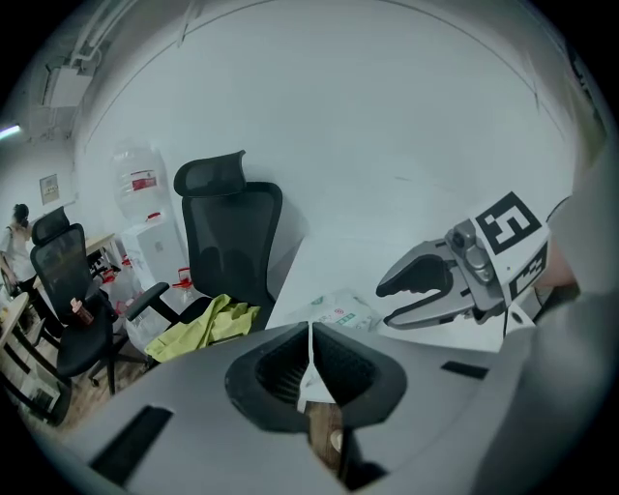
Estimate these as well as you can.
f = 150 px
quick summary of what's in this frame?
A fisheye view of an office-like room with a gripper in the foreground, a second gripper with a black-and-white marker on the right, and a white wall behind.
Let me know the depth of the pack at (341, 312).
0.254 m
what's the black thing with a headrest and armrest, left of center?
It's an office chair.
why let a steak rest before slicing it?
Resting helps the meat hold on to its juices when you cut it.
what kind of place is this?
An indoor office or workspace
